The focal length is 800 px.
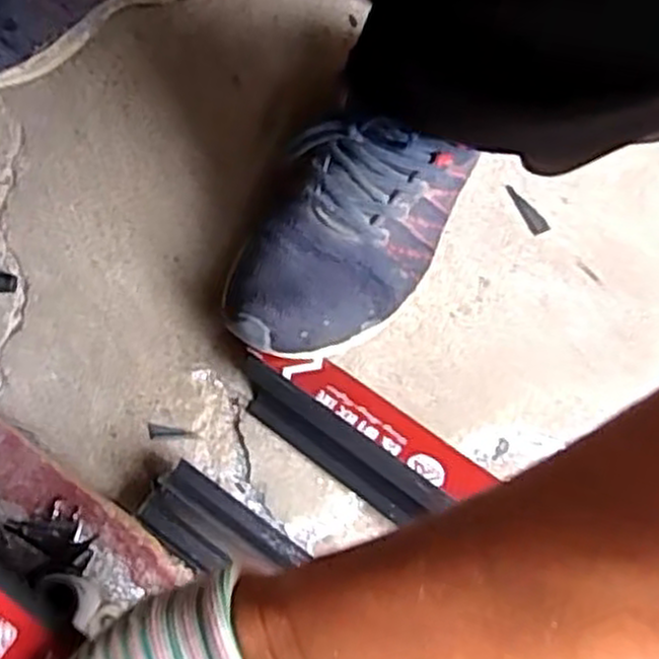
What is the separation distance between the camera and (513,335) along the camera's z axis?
560mm

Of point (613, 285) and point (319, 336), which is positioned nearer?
point (319, 336)

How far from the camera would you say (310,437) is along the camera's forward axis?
19.77 inches

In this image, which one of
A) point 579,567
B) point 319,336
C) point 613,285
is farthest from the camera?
point 613,285

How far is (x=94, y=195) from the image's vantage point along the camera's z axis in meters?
0.560

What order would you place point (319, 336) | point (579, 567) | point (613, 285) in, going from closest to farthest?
point (579, 567) → point (319, 336) → point (613, 285)

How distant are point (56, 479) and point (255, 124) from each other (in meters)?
0.305

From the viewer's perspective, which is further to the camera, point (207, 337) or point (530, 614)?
point (207, 337)

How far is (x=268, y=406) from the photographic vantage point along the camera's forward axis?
0.507 meters

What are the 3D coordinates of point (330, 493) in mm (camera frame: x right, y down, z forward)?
(-2, 103, 497)

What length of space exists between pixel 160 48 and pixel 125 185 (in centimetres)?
12.1

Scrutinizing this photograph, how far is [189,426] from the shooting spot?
505 mm

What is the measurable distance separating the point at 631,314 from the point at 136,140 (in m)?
0.366

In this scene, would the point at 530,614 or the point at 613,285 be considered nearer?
the point at 530,614

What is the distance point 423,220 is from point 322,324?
0.309 ft

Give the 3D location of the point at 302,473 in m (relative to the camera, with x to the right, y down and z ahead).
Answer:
(-0.020, 0.092, 0.500)

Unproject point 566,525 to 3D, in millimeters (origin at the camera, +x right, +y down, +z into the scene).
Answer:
(67, 58, 246)

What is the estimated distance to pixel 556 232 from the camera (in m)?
0.597

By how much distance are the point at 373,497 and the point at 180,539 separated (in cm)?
12.1

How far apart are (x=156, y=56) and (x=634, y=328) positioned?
1.291ft

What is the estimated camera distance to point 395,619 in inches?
10.30

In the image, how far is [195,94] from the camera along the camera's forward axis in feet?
1.990

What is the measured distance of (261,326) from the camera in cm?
48.9
